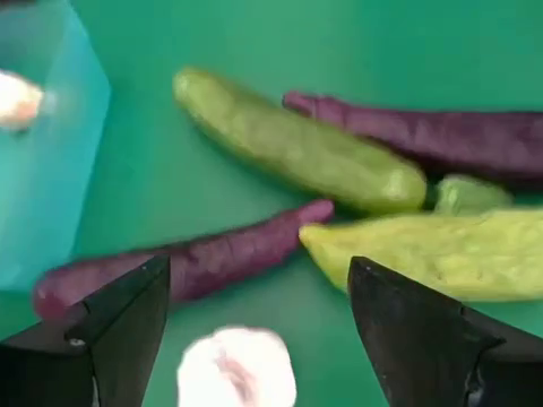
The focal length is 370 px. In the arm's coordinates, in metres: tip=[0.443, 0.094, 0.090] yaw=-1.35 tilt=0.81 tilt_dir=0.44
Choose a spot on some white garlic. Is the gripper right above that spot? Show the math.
White garlic: pixel (235, 364)
Where the gripper would land: (290, 317)
Offset right in the picture ≈ -0.023 m
Offset up in the picture ≈ -0.025 m
Picture right, in the arm's axes = (cos(yaw), sin(yaw)) = (cos(-1.35), sin(-1.35)) = (0.219, -0.976)
Picture up, in the arm's axes = (-sin(yaw), cos(yaw)) = (0.976, 0.219)
Move = offset right × picture right + offset up × picture up = -0.023 × (0.219, -0.976) + (-0.025) × (0.976, 0.219) = (-0.029, 0.017) m
Goal = tip + move = (0.443, 0.094) + (-0.029, 0.017) = (0.414, 0.111) m
Distance to move = √((-0.029)² + 0.017²) = 0.034 m
Lined up (within 0.02 m)? 0.034 ≥ 0.02, so no
